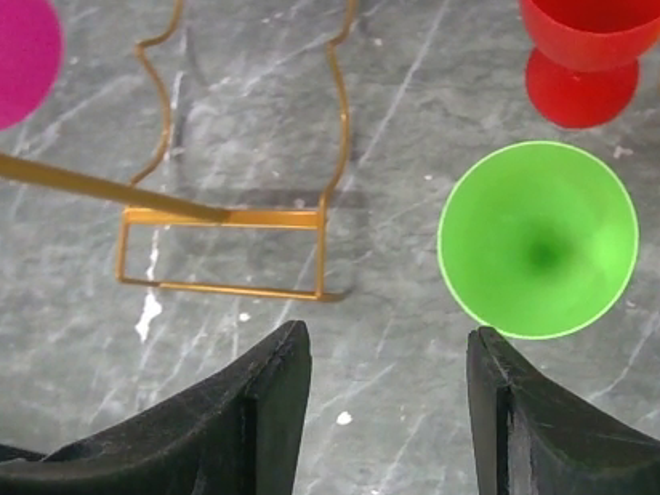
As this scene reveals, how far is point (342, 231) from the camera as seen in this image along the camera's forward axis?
0.46 m

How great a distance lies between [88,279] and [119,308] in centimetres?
3.7

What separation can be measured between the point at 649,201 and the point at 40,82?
358mm

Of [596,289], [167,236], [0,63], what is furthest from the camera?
[167,236]

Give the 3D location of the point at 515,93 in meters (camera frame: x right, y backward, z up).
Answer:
(0.128, -0.425, 0.107)

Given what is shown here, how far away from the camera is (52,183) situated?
293 millimetres

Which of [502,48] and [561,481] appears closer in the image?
[561,481]

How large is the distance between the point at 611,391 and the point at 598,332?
1.55 inches

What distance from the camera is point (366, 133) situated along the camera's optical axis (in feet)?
1.51

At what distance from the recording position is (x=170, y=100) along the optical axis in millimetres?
518

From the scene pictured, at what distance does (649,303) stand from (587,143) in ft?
0.37

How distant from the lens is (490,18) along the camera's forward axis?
0.43 metres

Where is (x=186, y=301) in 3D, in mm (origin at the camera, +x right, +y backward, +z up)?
(-108, -501, -42)

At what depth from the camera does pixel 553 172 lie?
0.28 m

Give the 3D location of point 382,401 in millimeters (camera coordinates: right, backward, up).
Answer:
(37, -442, -108)

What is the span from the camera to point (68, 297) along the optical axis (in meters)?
0.54

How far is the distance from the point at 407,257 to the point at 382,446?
0.440 feet

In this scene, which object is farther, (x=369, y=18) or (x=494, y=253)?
(x=369, y=18)

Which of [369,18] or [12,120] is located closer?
[12,120]

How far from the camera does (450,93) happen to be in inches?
17.34

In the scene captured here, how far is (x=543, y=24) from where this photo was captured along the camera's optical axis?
268 mm

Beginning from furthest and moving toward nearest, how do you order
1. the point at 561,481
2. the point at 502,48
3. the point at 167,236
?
the point at 167,236 → the point at 502,48 → the point at 561,481

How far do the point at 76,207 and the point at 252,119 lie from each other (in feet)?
0.55
